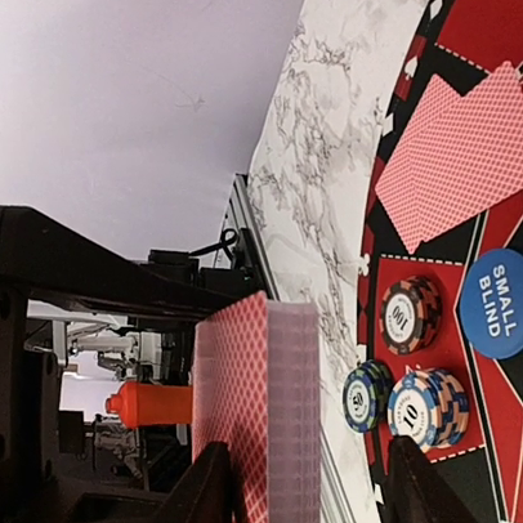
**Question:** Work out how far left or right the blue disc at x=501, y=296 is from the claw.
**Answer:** 8.4 cm right, roughly.

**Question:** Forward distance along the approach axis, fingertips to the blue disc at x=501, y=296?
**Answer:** 8.7 cm.

